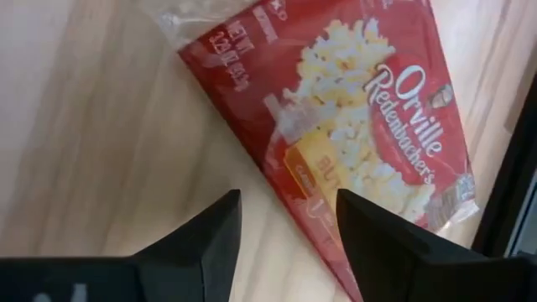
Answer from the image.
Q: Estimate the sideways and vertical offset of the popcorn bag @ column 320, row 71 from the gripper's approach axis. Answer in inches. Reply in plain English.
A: The sideways and vertical offset from the gripper's axis to the popcorn bag @ column 320, row 71 is 0.4 in to the right and 1.9 in up.
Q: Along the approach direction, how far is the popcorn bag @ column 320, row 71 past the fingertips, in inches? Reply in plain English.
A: Projected onto the approach axis, the distance from the fingertips to the popcorn bag @ column 320, row 71 comes to 0.5 in.
